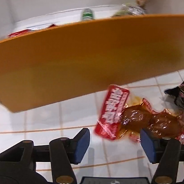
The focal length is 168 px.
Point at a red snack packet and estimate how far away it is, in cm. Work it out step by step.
Location: (114, 112)
Edges: (104, 138), (121, 87)
Size in the image = √((121 - 104)² + (138 - 87)²) = 54 px
Physical size ≈ 6.6 cm
Distance from the camera = focal length · physical size / size in the image = 168 · 6.6 / 54 = 20.5 cm
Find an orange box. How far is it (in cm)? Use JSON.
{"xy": [80, 58], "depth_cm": 15.8}
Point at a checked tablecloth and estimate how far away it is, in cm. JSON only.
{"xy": [1, 121], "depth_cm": 18.3}
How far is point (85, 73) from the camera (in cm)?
18.2
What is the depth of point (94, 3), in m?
0.33
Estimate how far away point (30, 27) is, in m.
0.28
